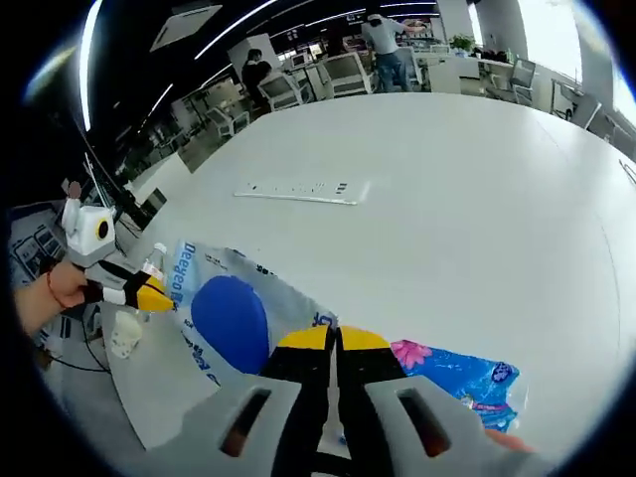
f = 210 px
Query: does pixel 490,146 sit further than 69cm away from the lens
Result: no
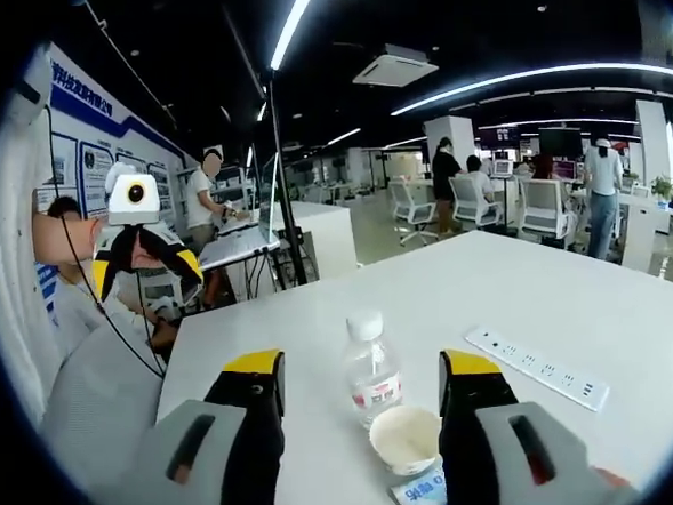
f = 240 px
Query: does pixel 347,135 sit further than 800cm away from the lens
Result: no
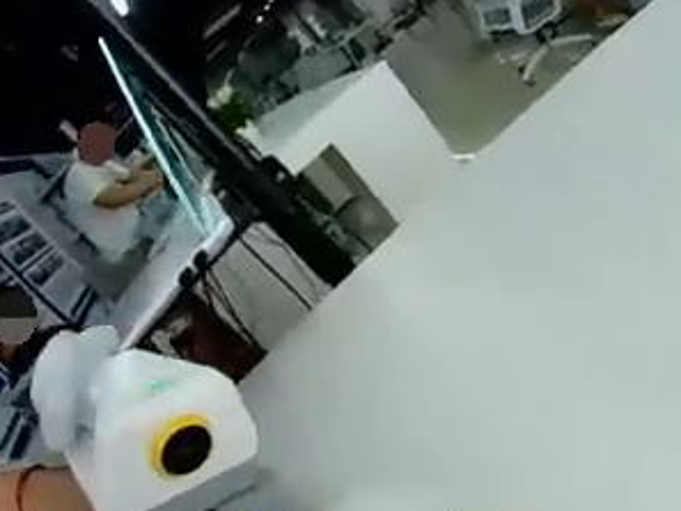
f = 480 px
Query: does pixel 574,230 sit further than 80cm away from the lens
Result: no
